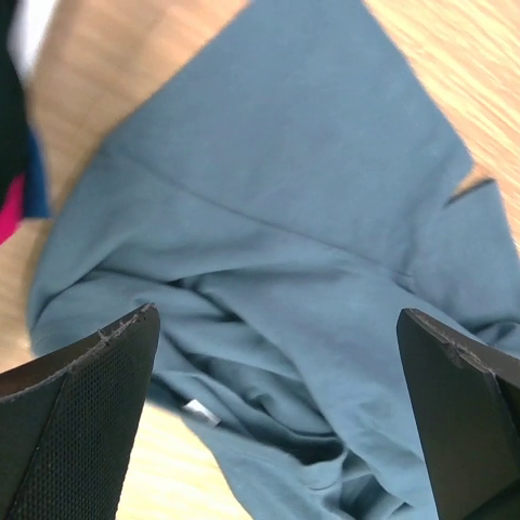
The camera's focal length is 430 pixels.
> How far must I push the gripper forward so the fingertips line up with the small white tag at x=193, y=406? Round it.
1 inch
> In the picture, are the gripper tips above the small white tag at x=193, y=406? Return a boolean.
True
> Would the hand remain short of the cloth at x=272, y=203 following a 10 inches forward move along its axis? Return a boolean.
False
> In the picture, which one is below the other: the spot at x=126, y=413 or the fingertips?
The spot at x=126, y=413
